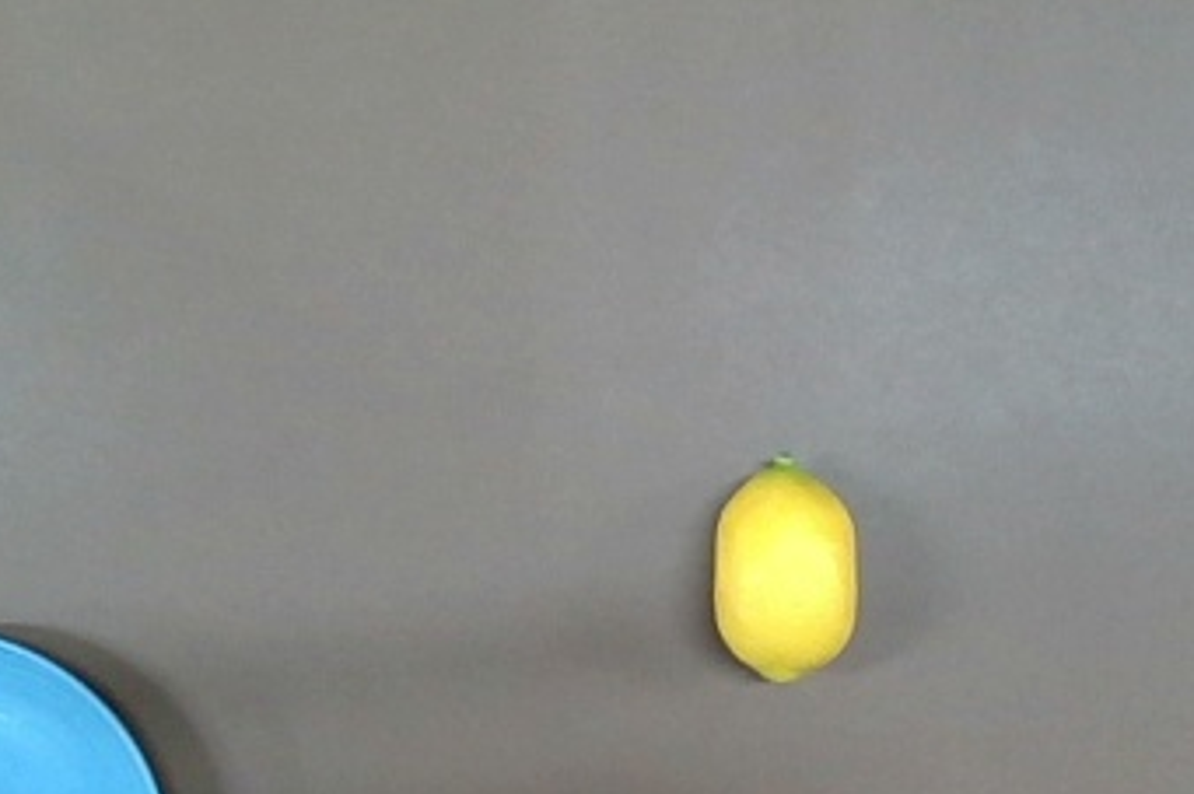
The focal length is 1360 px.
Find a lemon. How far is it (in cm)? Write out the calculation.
Location: (786, 582)
Edge pixels: (786, 456), (786, 680)
Apparent size = 680 - 456 = 224 px
Actual size ≈ 9.2 cm
Depth = focal length × actual size / apparent size = 1360 × 9.2 / 224 = 55.9 cm
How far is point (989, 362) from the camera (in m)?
0.583
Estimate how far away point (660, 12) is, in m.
0.570
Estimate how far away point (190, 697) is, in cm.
60.1
